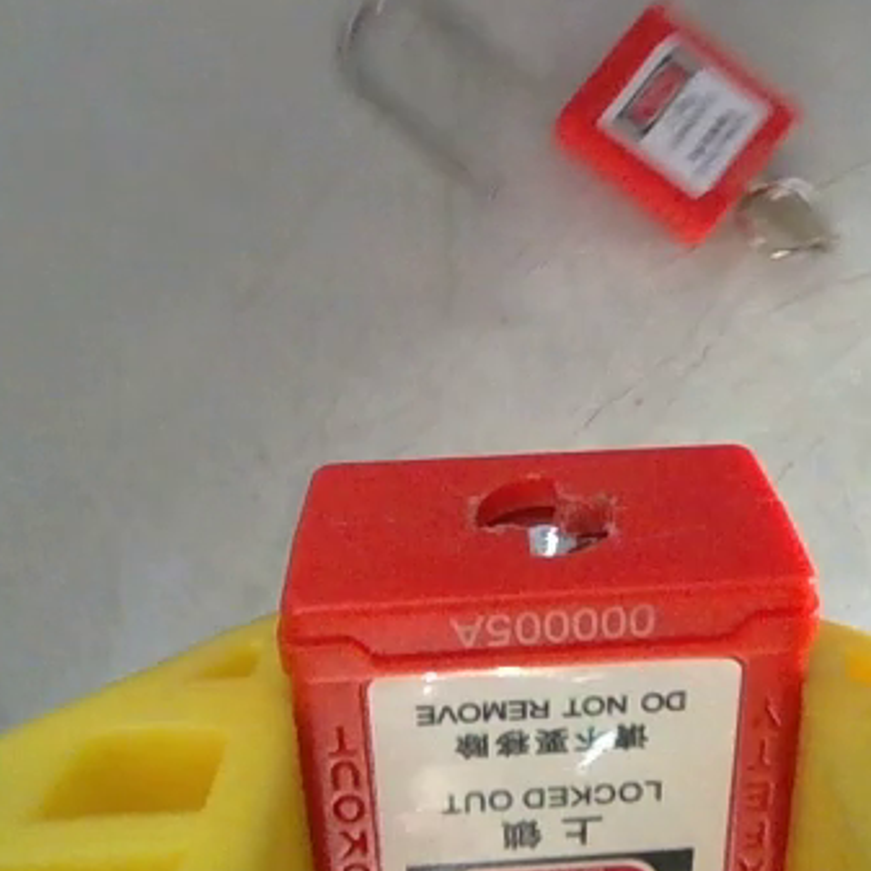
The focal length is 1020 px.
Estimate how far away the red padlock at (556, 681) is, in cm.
7.5
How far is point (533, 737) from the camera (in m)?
0.074
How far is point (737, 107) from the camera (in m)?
0.242
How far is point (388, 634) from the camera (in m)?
0.071
